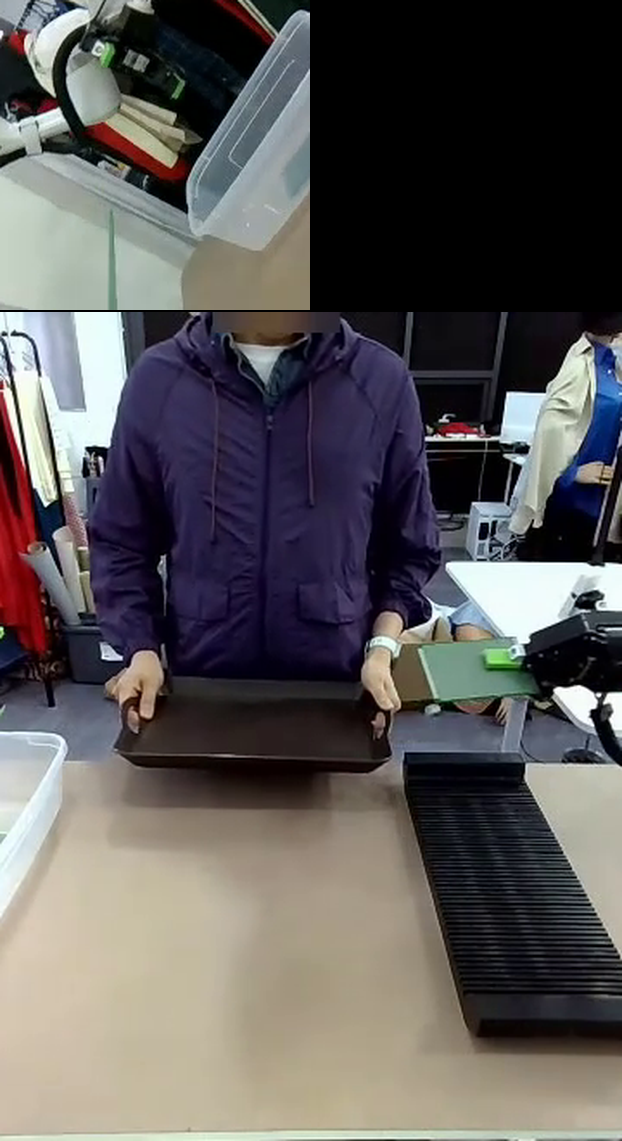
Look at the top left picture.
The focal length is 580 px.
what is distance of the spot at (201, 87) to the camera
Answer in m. 1.946 m.
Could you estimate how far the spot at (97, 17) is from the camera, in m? 0.790 m.
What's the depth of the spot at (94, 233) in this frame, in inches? 79.3 in.
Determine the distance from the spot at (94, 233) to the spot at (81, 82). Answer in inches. 47.3 in.
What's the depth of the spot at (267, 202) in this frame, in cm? 73.9 cm.
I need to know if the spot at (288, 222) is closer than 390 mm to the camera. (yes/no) No.
